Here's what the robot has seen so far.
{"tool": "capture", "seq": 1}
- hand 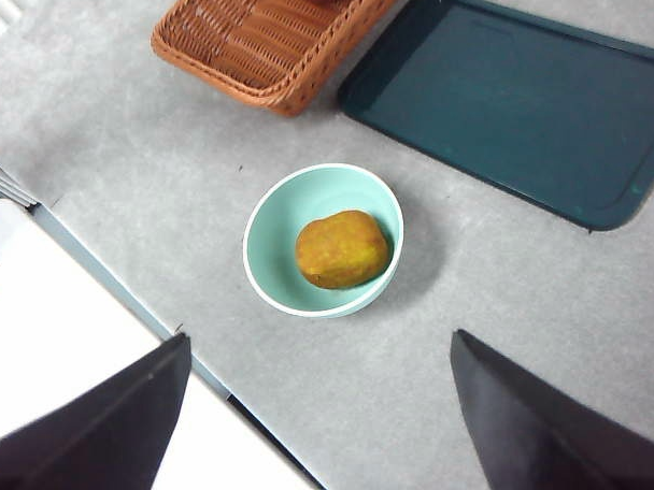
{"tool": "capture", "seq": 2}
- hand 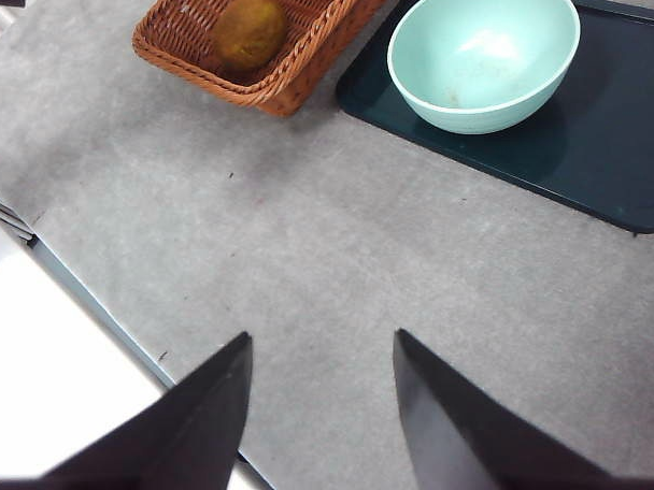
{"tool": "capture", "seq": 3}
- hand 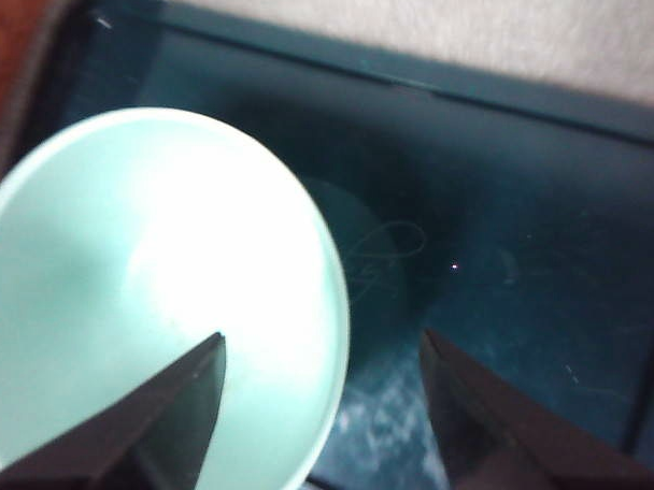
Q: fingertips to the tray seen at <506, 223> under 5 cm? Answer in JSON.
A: {"estimate": false}
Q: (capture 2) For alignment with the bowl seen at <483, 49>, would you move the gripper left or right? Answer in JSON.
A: {"estimate": "right"}
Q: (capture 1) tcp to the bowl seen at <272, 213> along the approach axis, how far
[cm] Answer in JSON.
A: {"estimate_cm": 26.4}
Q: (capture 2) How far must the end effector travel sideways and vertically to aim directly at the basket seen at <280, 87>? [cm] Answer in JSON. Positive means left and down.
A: {"left_cm": 3.0, "down_cm": -4.1}
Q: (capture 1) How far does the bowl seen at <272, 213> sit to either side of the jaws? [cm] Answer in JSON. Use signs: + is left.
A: {"left_cm": 3.9}
